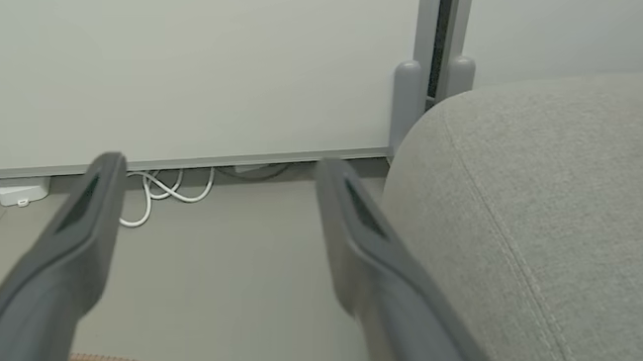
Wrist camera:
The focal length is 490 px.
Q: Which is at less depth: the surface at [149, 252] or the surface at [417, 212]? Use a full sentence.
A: For the surface at [149, 252] versus the surface at [417, 212], closer to the camera is the surface at [417, 212].
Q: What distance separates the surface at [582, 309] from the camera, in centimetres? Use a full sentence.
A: From the lens, the surface at [582, 309] is about 29.0 centimeters away.
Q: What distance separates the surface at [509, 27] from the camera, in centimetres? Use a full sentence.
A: Seen from the camera, the surface at [509, 27] lies at a depth of 76.2 centimeters.
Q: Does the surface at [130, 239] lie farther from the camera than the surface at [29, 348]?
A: yes
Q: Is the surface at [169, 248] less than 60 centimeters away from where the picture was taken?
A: no
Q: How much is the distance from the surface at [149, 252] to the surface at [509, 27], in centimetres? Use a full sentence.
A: A string stretched from the surface at [149, 252] to the surface at [509, 27] would measure 65.5 centimeters.
